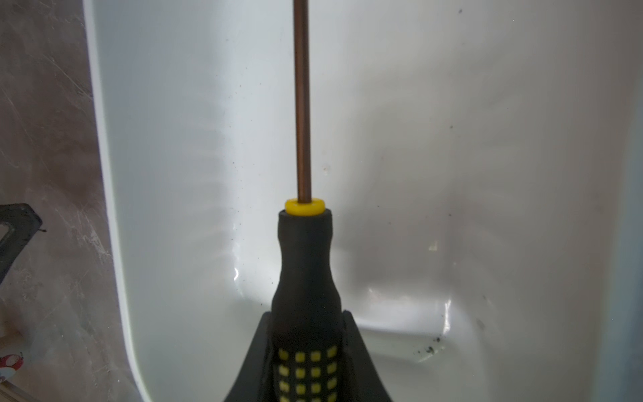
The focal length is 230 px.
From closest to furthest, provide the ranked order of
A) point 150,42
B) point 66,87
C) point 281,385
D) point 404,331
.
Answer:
point 281,385
point 150,42
point 404,331
point 66,87

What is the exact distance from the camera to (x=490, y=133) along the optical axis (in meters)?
0.097

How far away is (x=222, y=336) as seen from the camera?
0.137 meters

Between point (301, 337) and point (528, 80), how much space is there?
12.4 cm

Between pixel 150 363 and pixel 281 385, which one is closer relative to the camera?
pixel 281 385

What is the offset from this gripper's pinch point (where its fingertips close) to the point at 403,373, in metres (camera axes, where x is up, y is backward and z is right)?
(-0.039, -0.027, 0.048)

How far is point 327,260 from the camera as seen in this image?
76 mm

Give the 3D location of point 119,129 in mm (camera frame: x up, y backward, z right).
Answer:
(27, -98, -85)

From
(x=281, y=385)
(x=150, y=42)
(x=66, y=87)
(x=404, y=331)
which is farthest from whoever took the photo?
(x=66, y=87)

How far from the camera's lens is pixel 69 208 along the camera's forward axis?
22.9 centimetres

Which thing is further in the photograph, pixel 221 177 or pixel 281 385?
pixel 221 177

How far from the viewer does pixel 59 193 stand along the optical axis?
0.233m

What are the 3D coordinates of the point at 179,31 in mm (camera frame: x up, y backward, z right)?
(79, -116, -70)

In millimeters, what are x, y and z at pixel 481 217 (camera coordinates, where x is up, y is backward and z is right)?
(-9, -102, 75)

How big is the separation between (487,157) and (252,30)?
13.6 cm

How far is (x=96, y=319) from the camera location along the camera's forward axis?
0.235m

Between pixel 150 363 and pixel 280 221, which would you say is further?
pixel 150 363

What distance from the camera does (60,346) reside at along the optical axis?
271mm

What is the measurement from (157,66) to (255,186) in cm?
7.2

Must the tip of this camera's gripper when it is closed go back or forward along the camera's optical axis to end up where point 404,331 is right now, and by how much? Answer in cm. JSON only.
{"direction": "forward", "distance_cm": 3.2}

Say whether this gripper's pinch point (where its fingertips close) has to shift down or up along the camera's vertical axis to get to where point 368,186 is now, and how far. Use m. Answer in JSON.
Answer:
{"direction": "up", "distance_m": 0.055}

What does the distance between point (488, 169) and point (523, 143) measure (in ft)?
0.048

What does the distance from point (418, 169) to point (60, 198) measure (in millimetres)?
338

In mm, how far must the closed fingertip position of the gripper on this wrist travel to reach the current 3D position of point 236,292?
77

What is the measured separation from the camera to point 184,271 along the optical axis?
0.123 metres

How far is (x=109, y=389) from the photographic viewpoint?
242 mm

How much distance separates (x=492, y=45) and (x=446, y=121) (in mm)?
31
